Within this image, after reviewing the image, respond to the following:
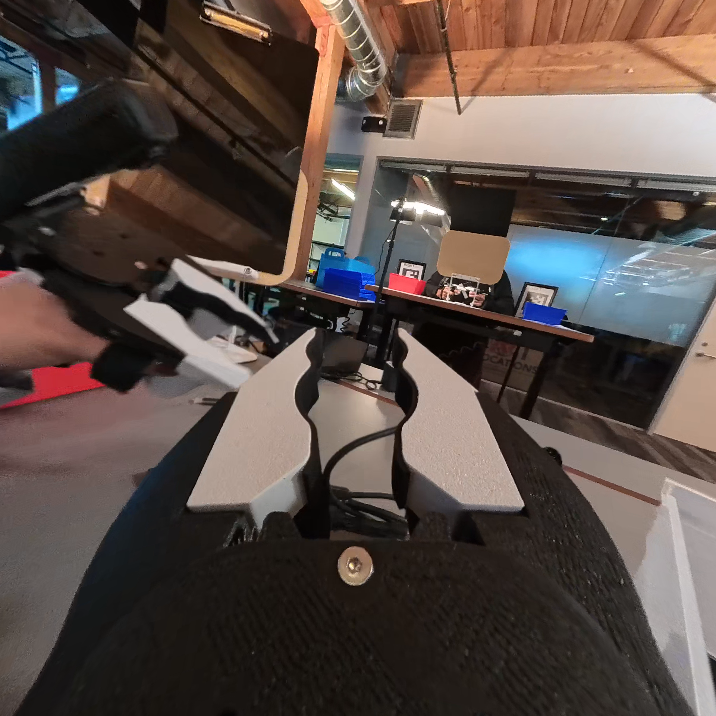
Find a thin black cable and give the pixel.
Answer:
(350, 445)

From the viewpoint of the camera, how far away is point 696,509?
0.22m

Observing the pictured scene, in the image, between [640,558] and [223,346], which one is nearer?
[640,558]

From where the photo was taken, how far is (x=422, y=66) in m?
3.37

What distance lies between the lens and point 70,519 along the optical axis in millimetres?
205

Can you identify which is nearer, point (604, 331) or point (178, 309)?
point (178, 309)

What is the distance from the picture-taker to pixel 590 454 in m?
0.50

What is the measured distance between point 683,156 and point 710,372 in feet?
6.64

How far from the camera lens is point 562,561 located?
54mm

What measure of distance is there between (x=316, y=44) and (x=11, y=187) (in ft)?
12.00

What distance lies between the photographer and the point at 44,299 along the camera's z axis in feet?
0.58

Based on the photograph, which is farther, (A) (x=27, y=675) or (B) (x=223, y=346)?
(B) (x=223, y=346)

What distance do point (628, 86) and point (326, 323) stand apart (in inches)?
137.52

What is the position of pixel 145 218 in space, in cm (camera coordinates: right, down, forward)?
(-35.3, -23.2, 49.9)

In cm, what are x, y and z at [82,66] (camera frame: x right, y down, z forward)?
(-386.5, -407.9, 421.0)

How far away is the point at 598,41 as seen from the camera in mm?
2753

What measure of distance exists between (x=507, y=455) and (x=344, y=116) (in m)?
4.93

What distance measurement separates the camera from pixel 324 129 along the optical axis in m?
2.77
